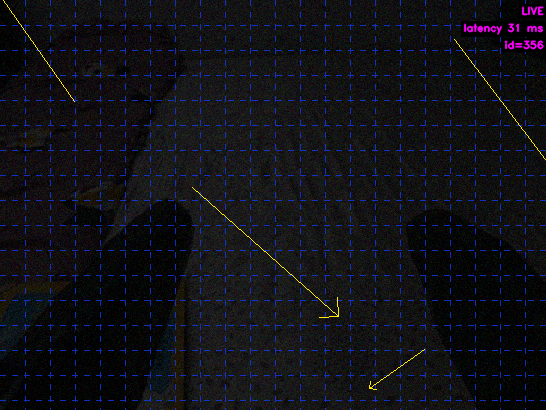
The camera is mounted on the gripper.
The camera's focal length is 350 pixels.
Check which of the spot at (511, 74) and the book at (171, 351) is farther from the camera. the spot at (511, 74)
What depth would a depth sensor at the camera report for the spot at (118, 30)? around 121.2 centimetres
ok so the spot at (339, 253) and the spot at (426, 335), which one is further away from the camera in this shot the spot at (339, 253)
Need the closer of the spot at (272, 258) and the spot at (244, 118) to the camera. the spot at (272, 258)
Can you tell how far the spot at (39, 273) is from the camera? around 38.8 centimetres
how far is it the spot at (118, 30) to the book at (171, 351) around 124.1 centimetres
